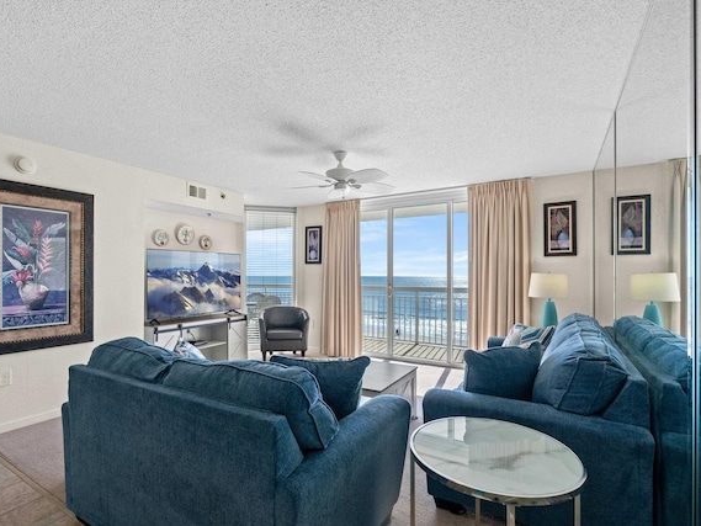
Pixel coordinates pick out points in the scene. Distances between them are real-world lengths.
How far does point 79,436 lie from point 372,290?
434cm

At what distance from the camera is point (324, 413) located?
134cm

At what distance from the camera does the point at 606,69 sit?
2.06 metres

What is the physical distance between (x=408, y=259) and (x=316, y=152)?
251 centimetres

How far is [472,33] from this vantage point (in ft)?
5.73

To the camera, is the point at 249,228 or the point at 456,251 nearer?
the point at 456,251

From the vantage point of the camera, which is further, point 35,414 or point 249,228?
point 249,228

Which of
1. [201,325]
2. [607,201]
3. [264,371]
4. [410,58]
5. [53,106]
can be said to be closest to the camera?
[264,371]

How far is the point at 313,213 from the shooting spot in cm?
604

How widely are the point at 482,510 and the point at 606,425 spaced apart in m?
0.74

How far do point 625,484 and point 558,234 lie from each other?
3233 millimetres

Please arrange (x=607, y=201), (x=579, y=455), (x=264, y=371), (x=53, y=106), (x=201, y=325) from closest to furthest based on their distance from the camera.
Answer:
(x=264, y=371), (x=579, y=455), (x=53, y=106), (x=607, y=201), (x=201, y=325)

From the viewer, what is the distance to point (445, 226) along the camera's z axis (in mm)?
5121

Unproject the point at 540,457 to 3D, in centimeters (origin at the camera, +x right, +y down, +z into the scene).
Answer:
(70, 72, 140)

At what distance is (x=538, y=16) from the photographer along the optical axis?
164 cm

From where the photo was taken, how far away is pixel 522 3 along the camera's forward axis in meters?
1.56

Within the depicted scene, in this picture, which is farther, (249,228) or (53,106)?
(249,228)

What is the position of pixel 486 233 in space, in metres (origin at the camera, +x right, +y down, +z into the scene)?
(1.66, -0.36, 4.63)

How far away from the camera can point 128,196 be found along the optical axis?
3.72m

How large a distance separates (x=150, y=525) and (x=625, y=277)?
9.35 feet

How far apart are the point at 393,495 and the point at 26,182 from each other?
3556 mm

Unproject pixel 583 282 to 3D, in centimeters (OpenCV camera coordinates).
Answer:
(256, 22, 417)

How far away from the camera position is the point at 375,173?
3.10 meters
